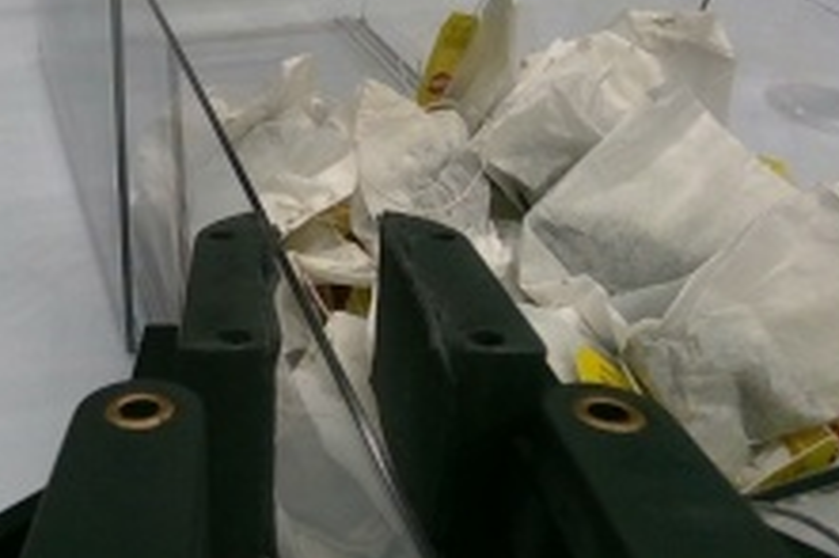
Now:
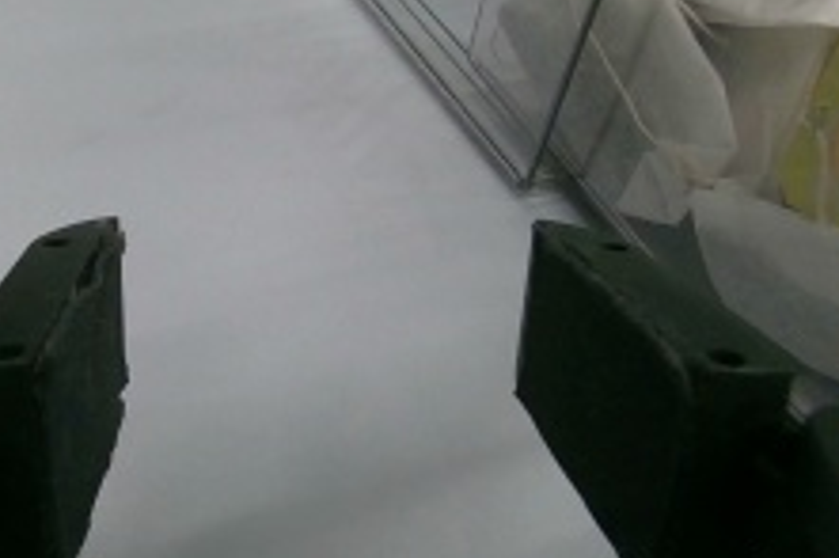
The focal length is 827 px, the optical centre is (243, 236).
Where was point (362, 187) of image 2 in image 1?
[11, 345]
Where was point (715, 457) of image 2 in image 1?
on the gripper
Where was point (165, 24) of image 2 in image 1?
out of view
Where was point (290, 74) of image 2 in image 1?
out of view
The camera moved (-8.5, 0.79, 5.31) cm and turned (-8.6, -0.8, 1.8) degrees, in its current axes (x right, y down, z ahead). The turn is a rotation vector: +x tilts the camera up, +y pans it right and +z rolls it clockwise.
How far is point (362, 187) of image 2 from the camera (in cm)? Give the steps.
In image 1: (11, 345)
Lens distortion: small
Without the rotation = (11, 345) rotated by (8.6, 0.8, -1.8) degrees = (27, 227)
Parallax in x = 27 - 362 = -335 px
Pixels from centre = 27 - 243 = -216 px
Depth = (focal length · move right - pixels from centre · move ahead) / parallax = (827 · (-8.5) - (-216) · 5.31) / (-335) = (-7029.5 - (-1146.96)) / (-335) = -5882.54 / (-335) = 17.6 cm
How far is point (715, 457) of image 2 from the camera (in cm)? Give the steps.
In image 1: it moves with the camera, so can't triangulate
Depth ≈ 6.5 cm
